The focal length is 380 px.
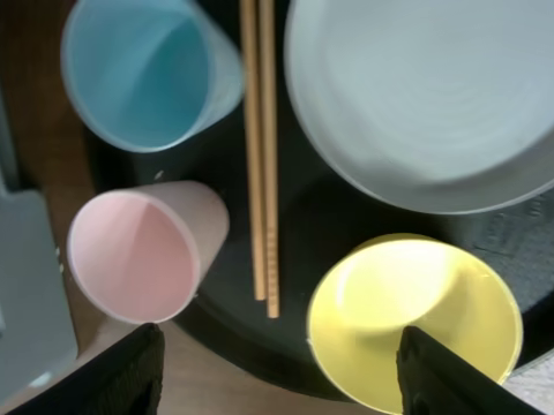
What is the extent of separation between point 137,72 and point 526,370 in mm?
325

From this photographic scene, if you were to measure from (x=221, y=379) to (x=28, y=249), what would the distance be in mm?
188

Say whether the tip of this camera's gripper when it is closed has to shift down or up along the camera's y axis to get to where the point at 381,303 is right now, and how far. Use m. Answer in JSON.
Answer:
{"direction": "down", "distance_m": 0.034}

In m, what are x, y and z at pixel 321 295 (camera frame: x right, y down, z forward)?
(0.028, 0.056, 0.238)

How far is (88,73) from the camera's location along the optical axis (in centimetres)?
18.5

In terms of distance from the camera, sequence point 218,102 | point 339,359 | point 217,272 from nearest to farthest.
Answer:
point 218,102 → point 339,359 → point 217,272

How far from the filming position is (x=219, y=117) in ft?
0.783

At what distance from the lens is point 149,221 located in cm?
25.5

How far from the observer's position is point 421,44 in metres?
0.220

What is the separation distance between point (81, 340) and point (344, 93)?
314mm

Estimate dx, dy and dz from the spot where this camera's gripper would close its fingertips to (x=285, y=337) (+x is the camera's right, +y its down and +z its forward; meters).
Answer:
(0.007, 0.067, 0.199)

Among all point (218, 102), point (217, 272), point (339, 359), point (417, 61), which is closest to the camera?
point (218, 102)

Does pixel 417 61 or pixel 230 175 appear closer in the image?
pixel 417 61

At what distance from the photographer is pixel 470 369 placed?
69 mm

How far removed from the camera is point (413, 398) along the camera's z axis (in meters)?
0.084

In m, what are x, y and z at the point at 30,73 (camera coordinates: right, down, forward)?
(-0.186, -0.102, 0.281)

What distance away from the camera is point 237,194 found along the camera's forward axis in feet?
0.885

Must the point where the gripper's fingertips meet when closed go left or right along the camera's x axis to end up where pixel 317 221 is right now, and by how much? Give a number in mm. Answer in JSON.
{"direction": "right", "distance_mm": 29}

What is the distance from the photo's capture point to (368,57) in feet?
0.748

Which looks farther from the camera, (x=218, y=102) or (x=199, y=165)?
(x=199, y=165)

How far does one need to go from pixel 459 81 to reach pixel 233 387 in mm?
288

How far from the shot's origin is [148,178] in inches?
11.08

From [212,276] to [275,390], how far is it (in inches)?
4.34

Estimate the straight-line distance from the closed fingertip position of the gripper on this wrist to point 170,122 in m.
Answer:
0.154

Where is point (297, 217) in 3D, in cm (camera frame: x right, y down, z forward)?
(1.4, 0.7, 26.5)

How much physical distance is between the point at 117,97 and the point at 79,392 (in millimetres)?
170
